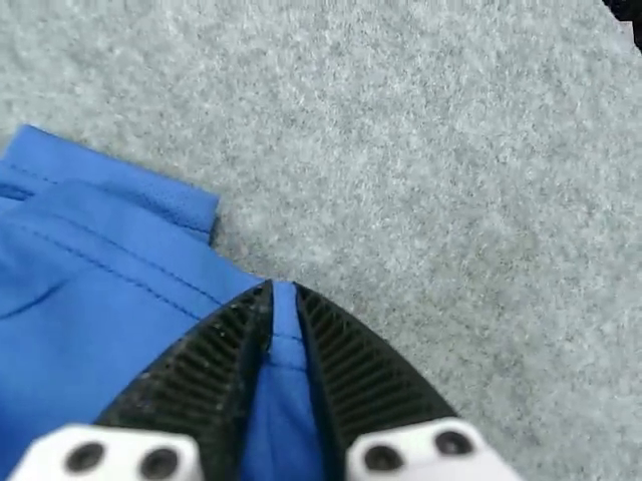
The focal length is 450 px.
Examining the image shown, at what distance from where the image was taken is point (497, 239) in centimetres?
18.3

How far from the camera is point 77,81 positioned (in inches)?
5.46

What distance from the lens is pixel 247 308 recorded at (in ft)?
0.397

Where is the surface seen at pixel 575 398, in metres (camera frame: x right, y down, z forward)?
(0.111, 0.069, 0.194)

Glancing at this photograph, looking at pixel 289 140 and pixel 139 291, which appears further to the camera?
pixel 289 140

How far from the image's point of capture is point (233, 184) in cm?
15.2

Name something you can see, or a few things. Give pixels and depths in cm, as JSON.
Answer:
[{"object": "blue shirt", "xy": [89, 302], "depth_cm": 12.7}]

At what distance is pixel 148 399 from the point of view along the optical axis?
88 millimetres

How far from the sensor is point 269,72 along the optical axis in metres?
0.156

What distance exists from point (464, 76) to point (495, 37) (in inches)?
0.85

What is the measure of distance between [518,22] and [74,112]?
0.169m

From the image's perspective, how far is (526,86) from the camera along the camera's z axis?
18.7cm

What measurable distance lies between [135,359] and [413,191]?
4.35 inches

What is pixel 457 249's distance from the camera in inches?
7.01

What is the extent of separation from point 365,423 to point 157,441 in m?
0.037

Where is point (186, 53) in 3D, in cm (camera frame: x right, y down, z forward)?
(-4.2, -5.9, 14.8)

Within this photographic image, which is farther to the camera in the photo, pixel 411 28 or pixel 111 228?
pixel 411 28

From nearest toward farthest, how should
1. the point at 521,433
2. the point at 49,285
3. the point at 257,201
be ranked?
the point at 49,285, the point at 257,201, the point at 521,433
